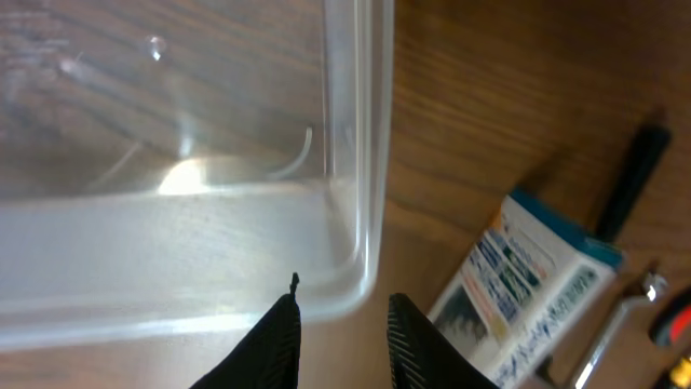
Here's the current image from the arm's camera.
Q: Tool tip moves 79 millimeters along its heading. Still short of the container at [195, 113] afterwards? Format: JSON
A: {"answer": true}
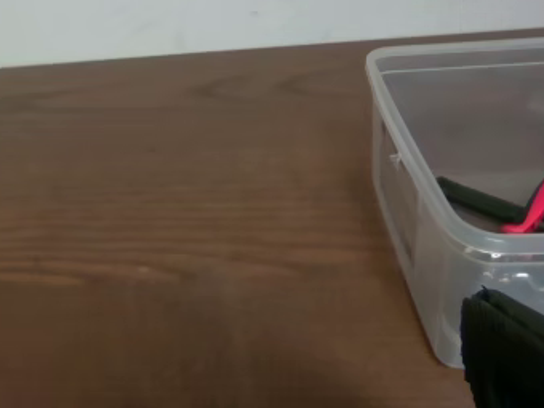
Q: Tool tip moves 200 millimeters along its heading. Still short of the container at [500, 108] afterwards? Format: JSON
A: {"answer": true}
